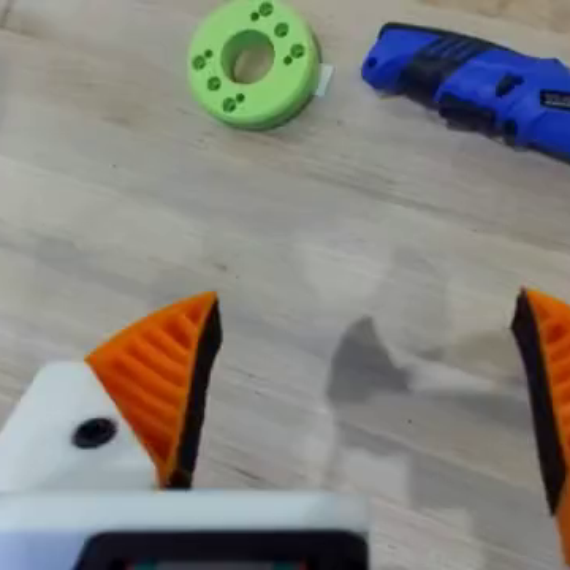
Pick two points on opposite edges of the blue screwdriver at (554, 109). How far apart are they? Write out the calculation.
Physical size ≈ 4.8 cm
Opposite edges: (542, 150), (568, 68)
Size in pixels = √((568 - 542)² + (150 - 68)²) = 86 px
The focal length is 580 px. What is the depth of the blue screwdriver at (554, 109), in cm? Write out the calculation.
Distance from the camera = focal length × physical size / size in pixels = 580 × 4.8 / 86 = 32.4 cm
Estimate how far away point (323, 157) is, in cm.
39.3
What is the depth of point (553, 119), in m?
0.330
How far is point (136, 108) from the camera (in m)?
0.418
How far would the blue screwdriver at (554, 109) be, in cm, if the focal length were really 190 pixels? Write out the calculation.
Distance from the camera = focal length × physical size / size in pixels = 190 × 4.8 / 86 = 10.6 cm
